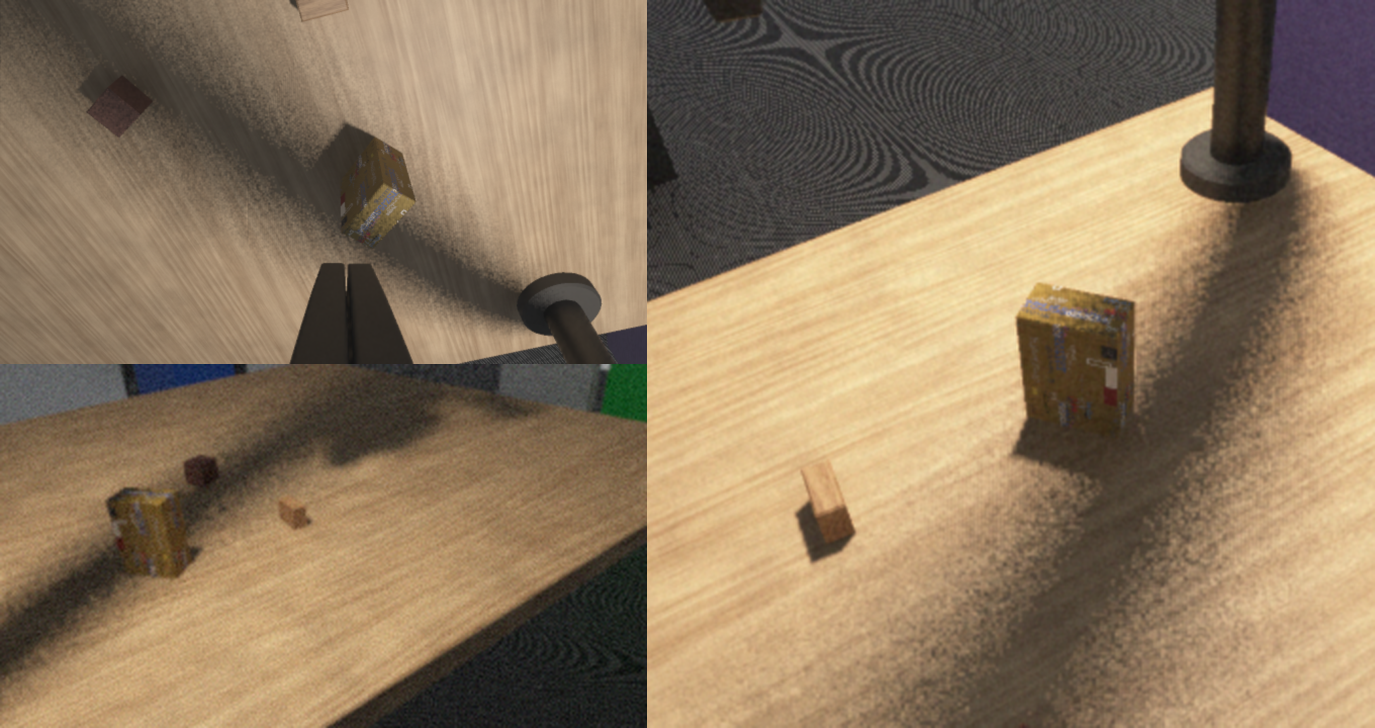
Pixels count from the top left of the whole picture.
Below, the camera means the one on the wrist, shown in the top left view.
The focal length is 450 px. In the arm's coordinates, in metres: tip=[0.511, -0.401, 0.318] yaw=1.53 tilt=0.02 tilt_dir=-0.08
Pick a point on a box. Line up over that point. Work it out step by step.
Box: at (375, 193)
Spot straight below the gripper: (336, 39)
Error right in the picture ≈ 0.032 m
Error up in the picture ≈ -0.101 m
Picture right, in the arm's axes = (cos(yaw), sin(yaw)) = (cos(1.53), sin(1.53)) = (0.041, 0.999)
Picture up, in the arm's axes = (-sin(yaw), cos(yaw)) = (-0.999, 0.041)
Move = error right * picture right + error up * picture up = 0.032 * (0.041, 0.999) + (-0.101) * (-0.999, 0.041) = (0.102, 0.028) m
Goal = tip + move = (0.511, -0.401) + (0.102, 0.028) = (0.613, -0.373) m
Distance to move = sqrt(0.102^2 + 0.028^2) = 0.106 m
Lined up to begin with (within 0.02 m)? 0.106 >= 0.02, so no
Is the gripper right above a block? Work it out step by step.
Block: at (320, 8)
Spot straight below the gripper: (336, 39)
Error right in the picture ≈ -0.014 m
Error up in the picture ≈ 0.029 m
Picture right, in the arm's axes = (cos(yaw), sin(yaw)) = (cos(1.53), sin(1.53)) = (0.041, 0.999)
Picture up, in the arm's axes = (-sin(yaw), cos(yaw)) = (-0.999, 0.041)
Move = error right * picture right + error up * picture up = -0.014 * (0.041, 0.999) + 0.029 * (-0.999, 0.041) = (-0.030, -0.013) m
Goal = tip + move = (0.511, -0.401) + (-0.030, -0.013) = (0.481, -0.414) m
Distance to move = sqrt((-0.030)^2 + (-0.013)^2) = 0.033 m
Lined up (within 0.02 m)? 0.033 >= 0.02, so no
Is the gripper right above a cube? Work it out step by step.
Cube: at (119, 106)
Spot straight below the gripper: (336, 39)
Error right in the picture ≈ -0.184 m
Error up in the picture ≈ -0.049 m
Picture right, in the arm's axes = (cos(yaw), sin(yaw)) = (cos(1.53), sin(1.53)) = (0.041, 0.999)
Picture up, in the arm's axes = (-sin(yaw), cos(yaw)) = (-0.999, 0.041)
Move = error right * picture right + error up * picture up = -0.184 * (0.041, 0.999) + (-0.049) * (-0.999, 0.041) = (0.041, -0.186) m
Goal = tip + move = (0.511, -0.401) + (0.041, -0.186) = (0.552, -0.587) m
Distance to move = sqrt(0.041^2 + (-0.186)^2) = 0.190 m
Lined up (within 0.02 m)? 0.190 >= 0.02, so no
